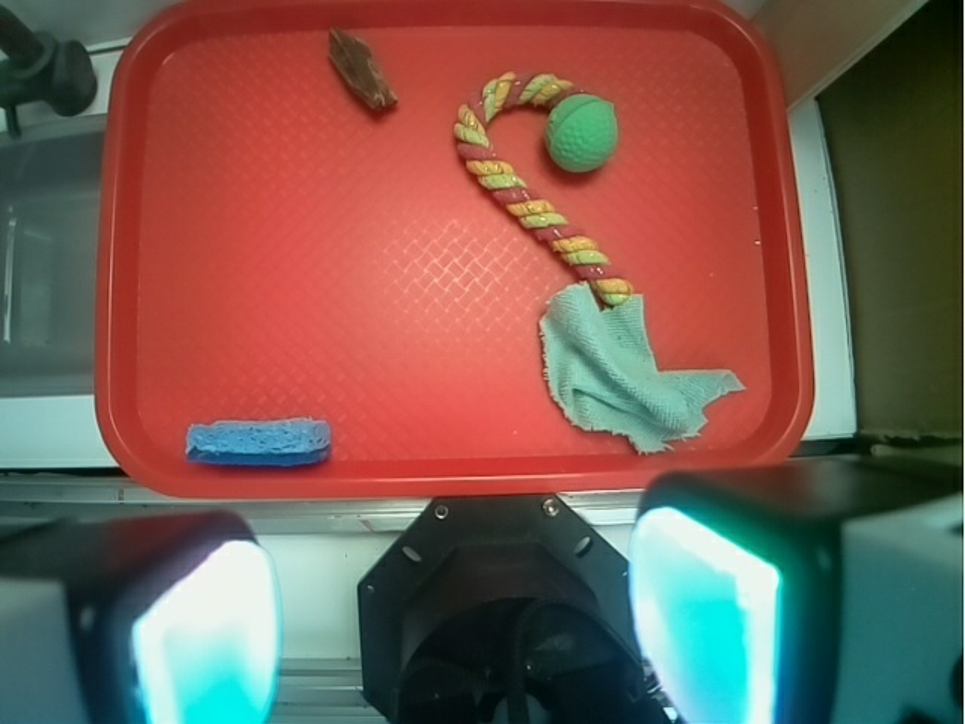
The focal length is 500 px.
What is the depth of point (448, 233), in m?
0.295
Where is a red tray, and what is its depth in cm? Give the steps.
Pixel: (136, 303)
Edges: (100, 249), (801, 249)
Size in pixels = 801 - 100 = 701 px
Physical size ≈ 41.5 cm
Depth = focal length · physical size / size in pixels = 500 · 41.5 / 701 = 29.6 cm
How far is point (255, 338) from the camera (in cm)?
28.9
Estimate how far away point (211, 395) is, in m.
0.286
